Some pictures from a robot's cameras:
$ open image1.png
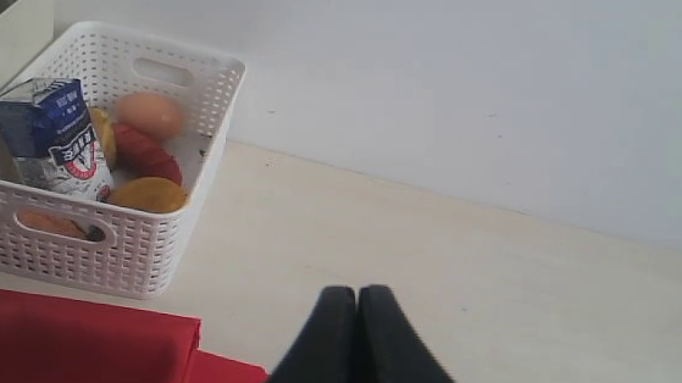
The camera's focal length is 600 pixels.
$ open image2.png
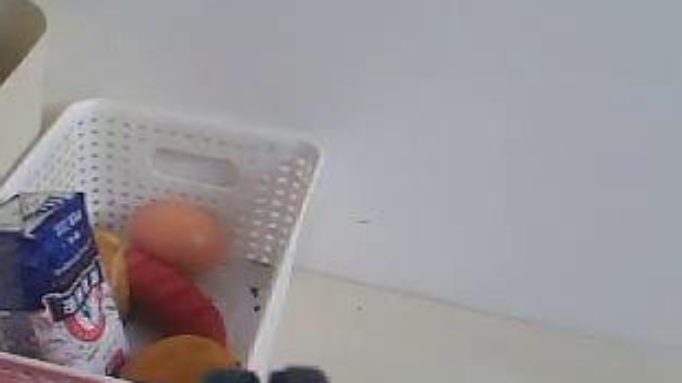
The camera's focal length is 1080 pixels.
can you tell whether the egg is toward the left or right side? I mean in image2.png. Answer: left
